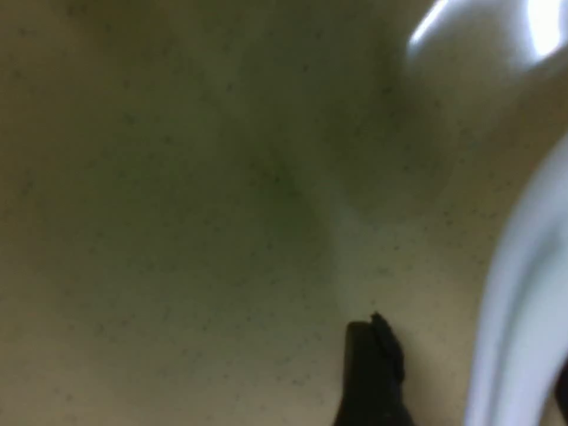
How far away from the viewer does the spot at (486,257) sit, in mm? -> 139 millimetres
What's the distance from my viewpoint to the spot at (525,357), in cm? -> 14.6 centimetres
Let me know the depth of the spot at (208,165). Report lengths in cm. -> 11.7 centimetres
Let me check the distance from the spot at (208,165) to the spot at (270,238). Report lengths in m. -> 0.023 metres
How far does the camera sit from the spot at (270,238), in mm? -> 127 millimetres
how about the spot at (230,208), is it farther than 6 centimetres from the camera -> Yes
